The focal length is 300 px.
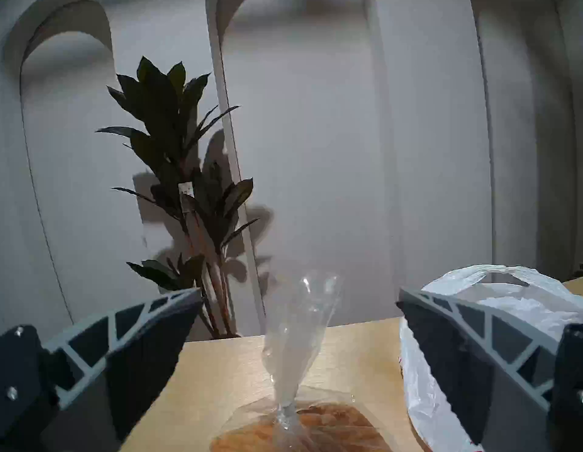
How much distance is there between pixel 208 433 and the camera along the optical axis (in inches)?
14.78

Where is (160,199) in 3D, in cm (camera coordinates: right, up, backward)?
(-58.1, 11.2, -129.7)

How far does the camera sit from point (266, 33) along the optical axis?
1.430m

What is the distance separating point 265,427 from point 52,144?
2012 millimetres

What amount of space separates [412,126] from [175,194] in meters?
1.126

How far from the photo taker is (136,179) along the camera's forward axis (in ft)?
4.942

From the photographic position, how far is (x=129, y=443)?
1.188 feet

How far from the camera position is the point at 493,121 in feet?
4.941

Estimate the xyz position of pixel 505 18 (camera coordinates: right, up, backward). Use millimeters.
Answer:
(1235, 1192, -1367)

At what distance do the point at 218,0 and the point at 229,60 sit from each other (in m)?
0.334

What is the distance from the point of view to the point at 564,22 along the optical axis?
4.260ft

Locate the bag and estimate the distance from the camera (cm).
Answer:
(427, 394), 29.9 cm

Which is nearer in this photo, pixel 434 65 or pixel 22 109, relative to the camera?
pixel 434 65

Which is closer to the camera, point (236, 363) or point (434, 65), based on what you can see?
point (236, 363)

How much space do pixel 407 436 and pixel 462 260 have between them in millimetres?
1408

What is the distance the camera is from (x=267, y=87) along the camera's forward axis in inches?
58.82

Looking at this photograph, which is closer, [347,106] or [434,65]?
[434,65]

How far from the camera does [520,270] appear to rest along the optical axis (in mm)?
420
